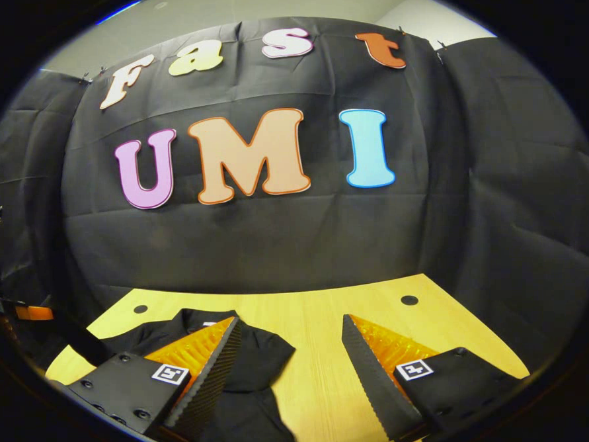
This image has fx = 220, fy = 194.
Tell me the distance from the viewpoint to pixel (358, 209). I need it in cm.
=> Looks like 67.0 cm.
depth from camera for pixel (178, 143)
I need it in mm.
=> Estimated at 595 mm.
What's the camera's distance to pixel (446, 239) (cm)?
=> 70.6 cm or so.
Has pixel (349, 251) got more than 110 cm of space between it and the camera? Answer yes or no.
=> No
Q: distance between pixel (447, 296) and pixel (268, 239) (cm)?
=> Roughly 59.9 cm in a straight line.
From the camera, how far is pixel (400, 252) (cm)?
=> The camera is 70.2 cm from pixel (400, 252).
